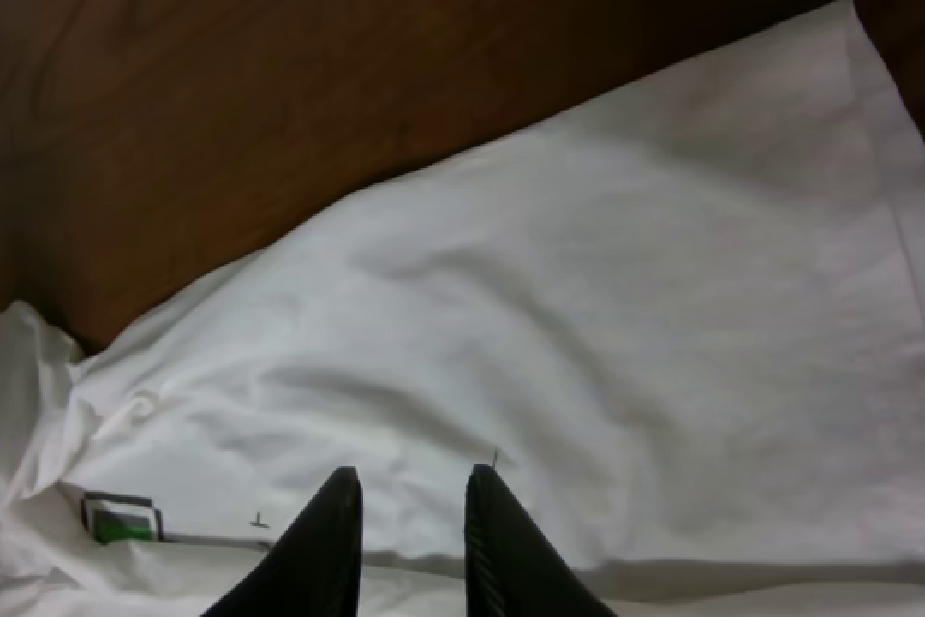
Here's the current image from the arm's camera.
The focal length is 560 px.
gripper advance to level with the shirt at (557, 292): 13 centimeters
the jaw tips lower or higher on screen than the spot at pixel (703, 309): lower
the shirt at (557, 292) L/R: right
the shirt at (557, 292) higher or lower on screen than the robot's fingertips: higher
